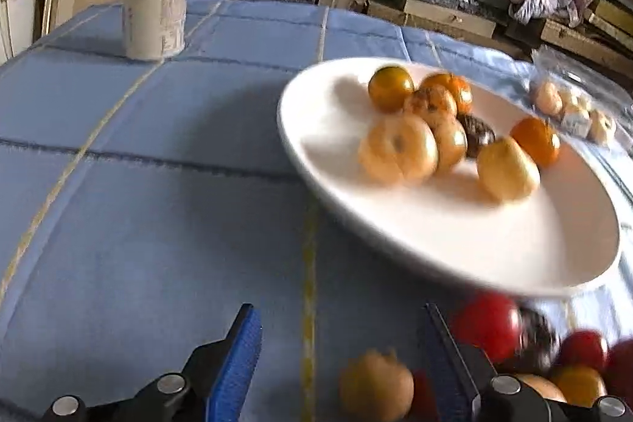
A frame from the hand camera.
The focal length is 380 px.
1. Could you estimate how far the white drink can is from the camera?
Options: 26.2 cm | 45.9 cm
26.2 cm
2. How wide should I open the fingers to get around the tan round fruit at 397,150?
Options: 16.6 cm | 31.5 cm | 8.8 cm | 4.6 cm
4.6 cm
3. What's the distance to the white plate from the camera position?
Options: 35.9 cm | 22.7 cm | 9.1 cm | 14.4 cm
22.7 cm
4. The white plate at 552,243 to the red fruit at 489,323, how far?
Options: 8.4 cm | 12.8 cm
12.8 cm
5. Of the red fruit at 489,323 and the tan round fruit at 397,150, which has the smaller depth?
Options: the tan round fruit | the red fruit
the red fruit
